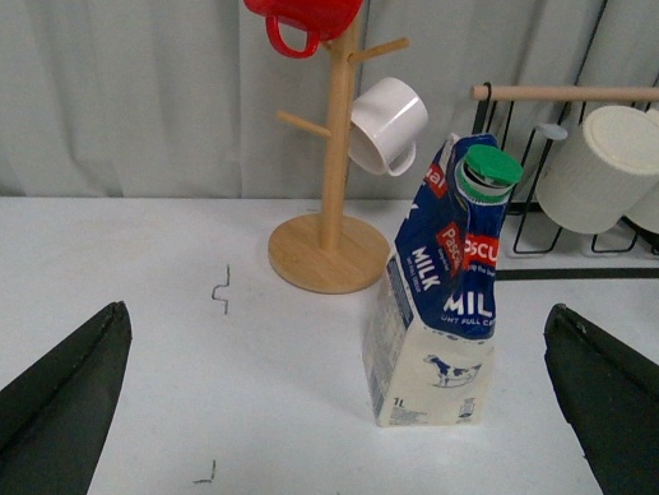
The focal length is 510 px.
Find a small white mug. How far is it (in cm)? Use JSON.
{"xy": [386, 125], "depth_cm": 46.0}
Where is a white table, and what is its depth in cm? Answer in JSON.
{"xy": [66, 257], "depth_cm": 53.5}
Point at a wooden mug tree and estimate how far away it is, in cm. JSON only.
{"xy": [333, 193], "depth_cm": 48.7}
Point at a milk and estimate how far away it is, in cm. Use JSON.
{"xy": [440, 315], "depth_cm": 29.4}
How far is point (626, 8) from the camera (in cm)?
48.6
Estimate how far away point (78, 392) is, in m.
0.079
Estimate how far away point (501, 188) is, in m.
0.261
